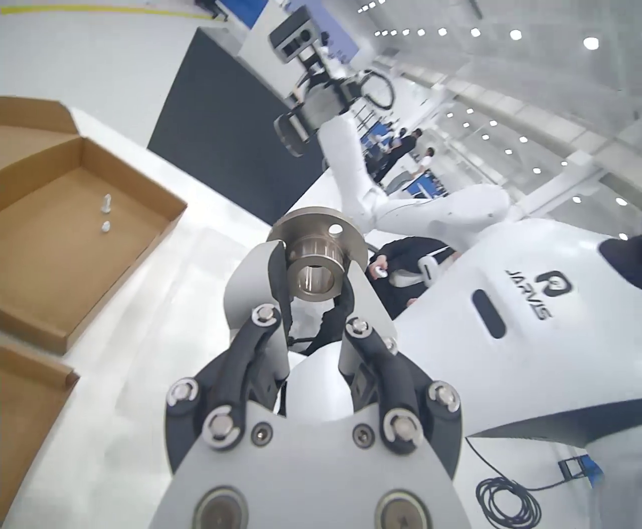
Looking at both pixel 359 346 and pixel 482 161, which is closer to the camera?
pixel 359 346

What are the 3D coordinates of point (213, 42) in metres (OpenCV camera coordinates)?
(-0.371, -0.847, 0.845)

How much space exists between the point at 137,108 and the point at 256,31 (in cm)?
150.7

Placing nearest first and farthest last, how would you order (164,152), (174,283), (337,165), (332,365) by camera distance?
(174,283), (332,365), (337,165), (164,152)

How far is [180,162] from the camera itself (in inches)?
47.26

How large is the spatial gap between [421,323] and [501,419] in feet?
0.508

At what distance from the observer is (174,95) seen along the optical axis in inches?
38.50

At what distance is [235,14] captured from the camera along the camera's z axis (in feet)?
15.662

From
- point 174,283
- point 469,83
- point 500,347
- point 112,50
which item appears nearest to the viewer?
point 500,347

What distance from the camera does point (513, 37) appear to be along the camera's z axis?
13.627 ft

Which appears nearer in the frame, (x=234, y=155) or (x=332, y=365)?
(x=332, y=365)

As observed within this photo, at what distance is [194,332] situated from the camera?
421 mm

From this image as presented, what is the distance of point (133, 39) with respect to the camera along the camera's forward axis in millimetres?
2241

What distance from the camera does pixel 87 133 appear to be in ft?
1.573

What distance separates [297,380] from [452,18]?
26.878ft

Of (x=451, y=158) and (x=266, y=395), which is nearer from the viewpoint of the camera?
(x=266, y=395)

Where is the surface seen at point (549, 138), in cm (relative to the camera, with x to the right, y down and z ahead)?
(498.5, -271.4, 460.9)

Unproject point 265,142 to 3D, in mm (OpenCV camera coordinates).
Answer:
(-225, -595, 1122)

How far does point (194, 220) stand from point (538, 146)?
23.907 feet

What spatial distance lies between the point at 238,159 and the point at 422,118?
7042 mm

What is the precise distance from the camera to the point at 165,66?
2398 millimetres

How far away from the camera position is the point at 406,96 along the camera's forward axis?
6288mm

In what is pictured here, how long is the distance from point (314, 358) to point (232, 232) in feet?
1.246
